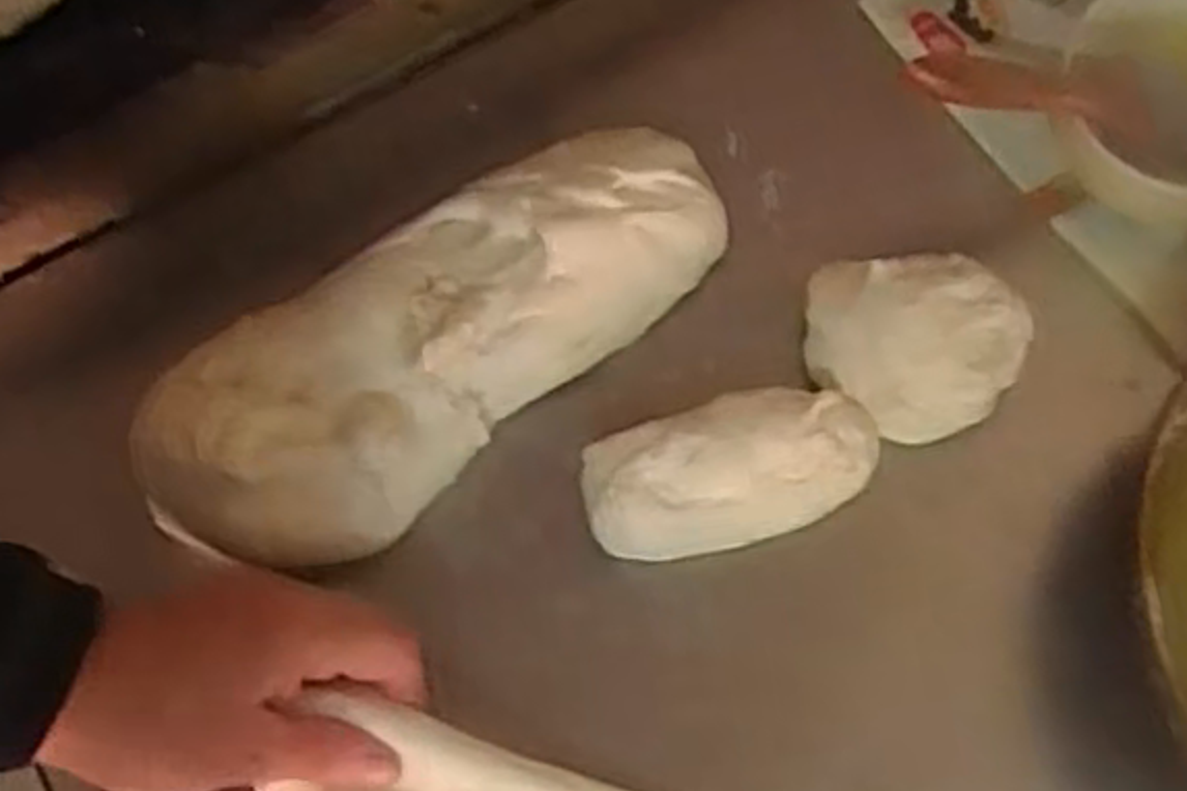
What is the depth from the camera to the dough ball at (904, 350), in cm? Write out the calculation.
Edges: (803, 340), (1033, 340)
Actual size across the view ≈ 9.5 cm
Size in pixels = 1033 − 803 = 230 px
Focal length ≈ 1380 px
Distance = focal length × actual size / size in pixels = 1380 × 9.5 / 230 = 57.0 cm
